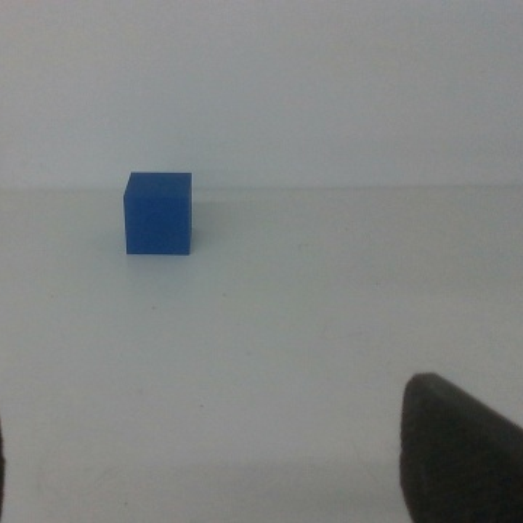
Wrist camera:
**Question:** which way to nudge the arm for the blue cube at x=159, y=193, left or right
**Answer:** Left.

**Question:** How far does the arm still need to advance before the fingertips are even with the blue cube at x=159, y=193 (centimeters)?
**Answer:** About 39.2cm.

